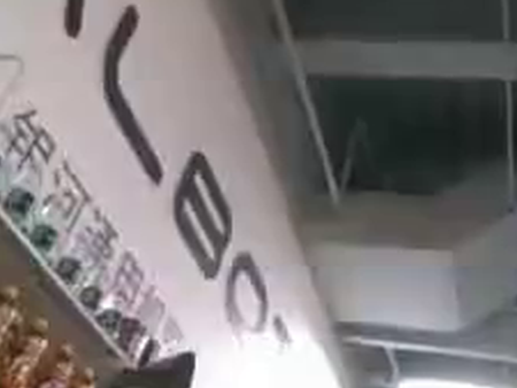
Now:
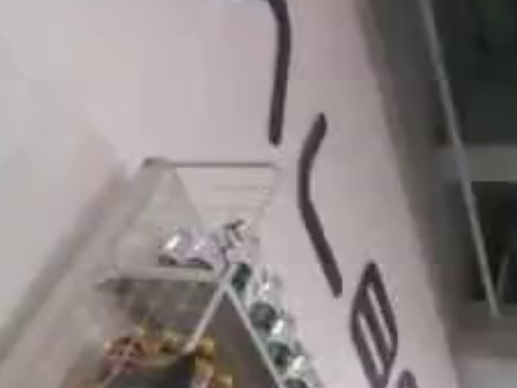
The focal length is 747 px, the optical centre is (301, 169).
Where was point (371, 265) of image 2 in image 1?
[197, 154]
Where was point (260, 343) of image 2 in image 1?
[13, 224]
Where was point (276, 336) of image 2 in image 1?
[40, 218]
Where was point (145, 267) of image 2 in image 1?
out of view
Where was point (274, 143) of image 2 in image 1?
[72, 34]
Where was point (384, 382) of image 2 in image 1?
[216, 265]
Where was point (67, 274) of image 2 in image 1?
out of view
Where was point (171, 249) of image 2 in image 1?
out of view
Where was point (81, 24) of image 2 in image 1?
out of view
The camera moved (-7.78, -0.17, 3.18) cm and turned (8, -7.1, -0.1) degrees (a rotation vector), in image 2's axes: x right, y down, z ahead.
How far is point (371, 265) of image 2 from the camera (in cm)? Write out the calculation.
Same point in image 1: (197, 154)
Lens distortion: small
Without the rotation = (197, 154) rotated by (-8, 7.1, 0.1) degrees = (290, 258)
Shift in x = 290 - 371 = -81 px
Pixels from centre = 290 - 301 = -11 px
Depth = (focal length * move right - pixels from centre * move ahead) / shift = (747 * (-7.78) - (-11) * 3.18) / (-81) = (-5811.66 - (-34.98)) / (-81) = -5776.68 / (-81) = 71.3 cm
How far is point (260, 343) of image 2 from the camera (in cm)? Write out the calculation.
Same point in image 1: (13, 224)
Lens distortion: small
Without the rotation = (13, 224) rotated by (-8, 7.1, 0.1) degrees = (110, 326)
Shift in x = 110 - 260 = -150 px
Pixels from centre = 110 - 301 = -191 px
Depth = (focal length * move right - pixels from centre * move ahead) / shift = (747 * (-7.78) - (-191) * 3.18) / (-150) = (-5811.66 - (-607.38)) / (-150) = -5204.28 / (-150) = 34.7 cm
